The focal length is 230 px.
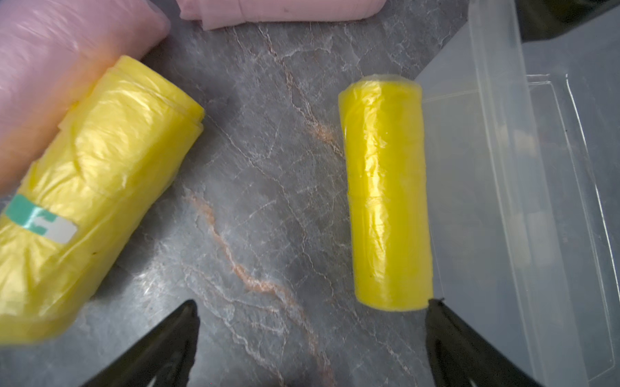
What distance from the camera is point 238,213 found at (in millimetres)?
163

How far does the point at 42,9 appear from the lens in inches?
4.21

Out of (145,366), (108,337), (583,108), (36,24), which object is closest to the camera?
(145,366)

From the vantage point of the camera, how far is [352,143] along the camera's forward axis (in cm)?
14.5

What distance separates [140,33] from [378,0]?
0.501 ft

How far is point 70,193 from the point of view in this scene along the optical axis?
0.107 meters

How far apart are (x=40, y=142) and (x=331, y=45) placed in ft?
0.620

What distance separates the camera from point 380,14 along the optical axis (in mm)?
184

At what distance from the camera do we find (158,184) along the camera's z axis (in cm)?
13.2

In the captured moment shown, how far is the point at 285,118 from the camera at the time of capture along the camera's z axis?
0.170 metres

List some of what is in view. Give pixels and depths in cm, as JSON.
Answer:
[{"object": "fatter yellow roll", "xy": [84, 196], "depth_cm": 10.9}]

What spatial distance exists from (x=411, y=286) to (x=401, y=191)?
0.049 metres

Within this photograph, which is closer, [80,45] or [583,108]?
[80,45]

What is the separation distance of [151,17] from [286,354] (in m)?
0.216

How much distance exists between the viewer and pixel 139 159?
117 mm

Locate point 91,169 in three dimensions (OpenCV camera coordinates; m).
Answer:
(-0.104, -0.011, 0.110)

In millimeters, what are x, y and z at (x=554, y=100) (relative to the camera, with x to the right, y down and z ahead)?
(221, -79, 208)

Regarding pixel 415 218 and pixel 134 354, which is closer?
pixel 134 354
